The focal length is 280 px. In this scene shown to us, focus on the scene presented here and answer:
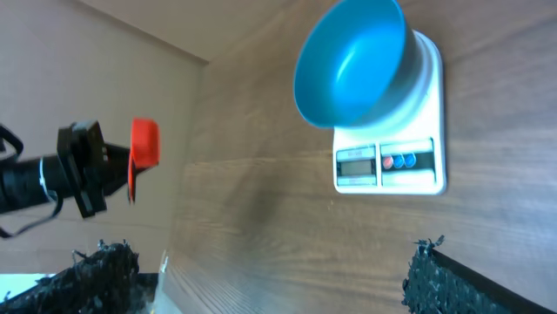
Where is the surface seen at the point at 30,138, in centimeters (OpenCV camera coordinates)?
(-64.4, -4.6, 73.5)

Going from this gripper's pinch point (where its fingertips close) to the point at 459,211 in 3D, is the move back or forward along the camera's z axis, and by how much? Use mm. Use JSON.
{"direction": "forward", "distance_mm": 203}

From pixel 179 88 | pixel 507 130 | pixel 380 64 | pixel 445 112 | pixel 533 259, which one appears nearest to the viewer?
pixel 533 259

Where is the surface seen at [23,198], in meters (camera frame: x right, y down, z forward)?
(-0.272, 0.046, 0.301)

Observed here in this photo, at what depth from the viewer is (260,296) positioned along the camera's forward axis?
20.63 inches

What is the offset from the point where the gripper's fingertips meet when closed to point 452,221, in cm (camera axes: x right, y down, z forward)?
(18.9, 3.5, 20.6)

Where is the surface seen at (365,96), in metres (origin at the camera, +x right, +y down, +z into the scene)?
(0.119, -0.080, 0.380)

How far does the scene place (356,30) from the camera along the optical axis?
0.38 m

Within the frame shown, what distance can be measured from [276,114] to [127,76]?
560mm

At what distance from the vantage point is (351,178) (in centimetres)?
39.7

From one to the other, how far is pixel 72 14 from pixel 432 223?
995 mm

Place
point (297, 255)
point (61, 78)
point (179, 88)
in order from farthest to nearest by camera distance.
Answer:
1. point (179, 88)
2. point (61, 78)
3. point (297, 255)

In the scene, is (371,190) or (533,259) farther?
(371,190)

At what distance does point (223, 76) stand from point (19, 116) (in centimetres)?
54.1

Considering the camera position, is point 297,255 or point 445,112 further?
point 297,255

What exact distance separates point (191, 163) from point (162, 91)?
26.2cm

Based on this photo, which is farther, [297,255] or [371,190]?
[297,255]

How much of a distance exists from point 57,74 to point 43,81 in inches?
1.42

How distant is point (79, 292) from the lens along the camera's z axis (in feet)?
0.22

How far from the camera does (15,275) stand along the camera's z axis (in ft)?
2.44

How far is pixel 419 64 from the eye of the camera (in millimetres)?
313

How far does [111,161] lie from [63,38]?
2.195 ft

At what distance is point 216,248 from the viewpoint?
692mm

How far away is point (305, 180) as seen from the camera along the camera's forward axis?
494 mm

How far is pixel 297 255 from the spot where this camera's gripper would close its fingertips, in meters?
0.40

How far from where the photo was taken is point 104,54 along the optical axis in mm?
833

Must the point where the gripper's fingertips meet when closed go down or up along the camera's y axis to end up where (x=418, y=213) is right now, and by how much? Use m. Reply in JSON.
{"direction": "down", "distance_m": 0.032}
